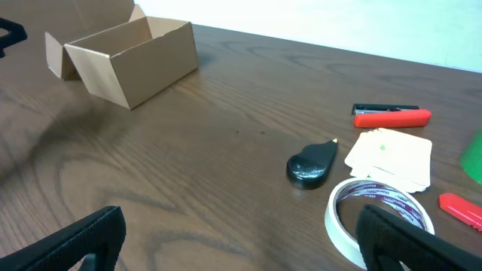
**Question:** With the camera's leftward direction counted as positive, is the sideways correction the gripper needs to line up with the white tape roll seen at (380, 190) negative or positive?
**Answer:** Negative.

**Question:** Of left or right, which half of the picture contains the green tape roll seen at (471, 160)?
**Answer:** Right.

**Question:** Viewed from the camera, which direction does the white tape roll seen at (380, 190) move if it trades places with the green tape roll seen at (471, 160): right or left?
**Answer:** Right.

